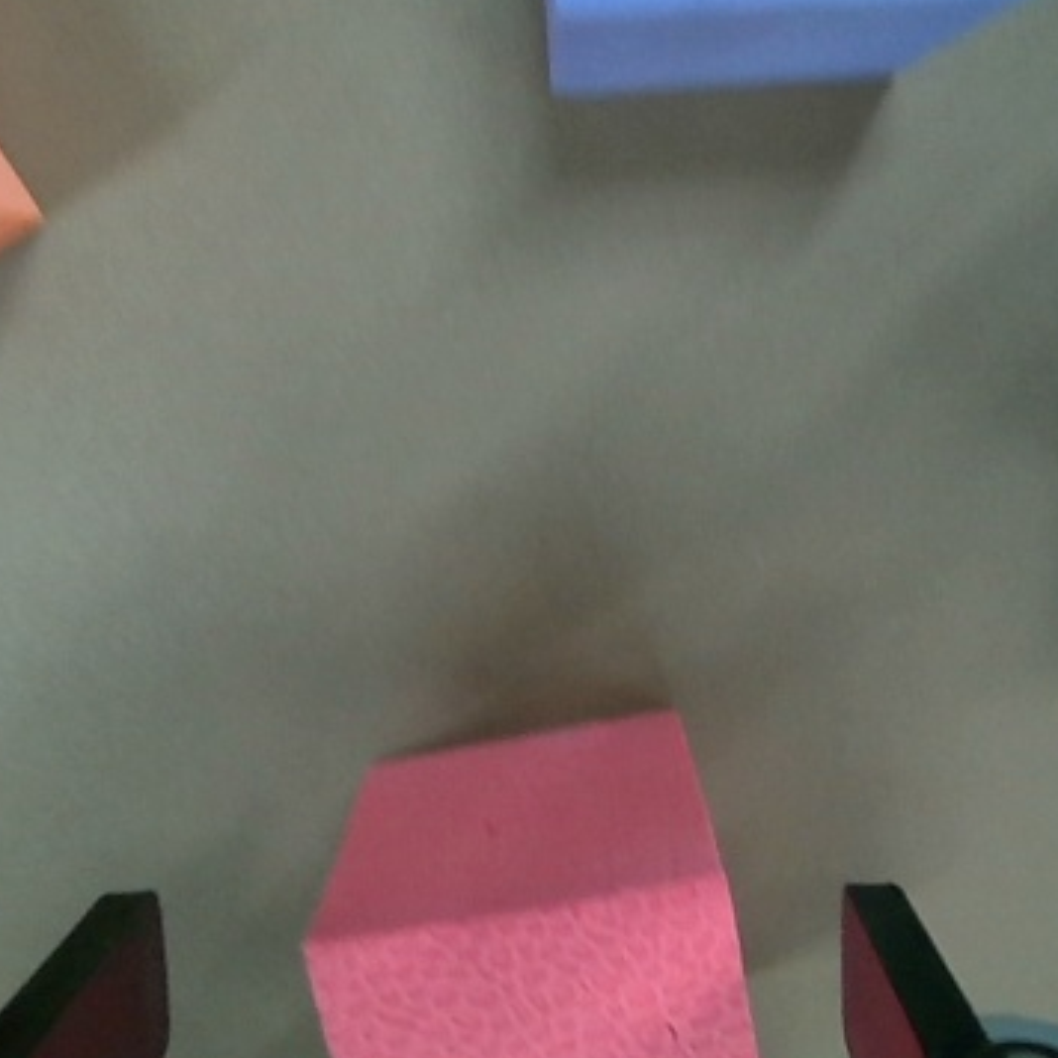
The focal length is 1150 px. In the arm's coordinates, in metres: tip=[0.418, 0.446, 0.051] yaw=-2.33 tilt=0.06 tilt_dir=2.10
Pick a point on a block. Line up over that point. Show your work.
Block: at (548, 991)
Spot straight below the gripper: (504, 908)
Offset right in the picture ≈ 0.007 m
Offset up in the picture ≈ -0.009 m
Picture right, in the arm's axes = (cos(yaw), sin(yaw)) = (cos(-2.33), sin(-2.33)) = (-0.688, -0.725)
Picture up, in the arm's axes = (-sin(yaw), cos(yaw)) = (0.725, -0.688)
Move = offset right × picture right + offset up × picture up = 0.007 × (-0.688, -0.725) + (-0.009) × (0.725, -0.688) = (-0.011, 0.001) m
Goal = tip + move = (0.418, 0.446) + (-0.011, 0.001) = (0.407, 0.447) m
Distance to move = √((-0.011)² + 0.001²) = 0.011 m
Already lined up (within 0.02 m)? 0.011 < 0.02, so yes
